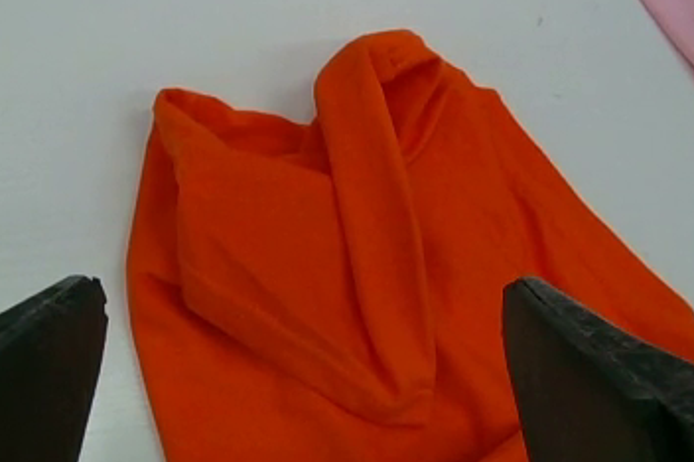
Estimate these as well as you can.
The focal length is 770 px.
distance from fingertips to the orange cloth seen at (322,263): 9 in
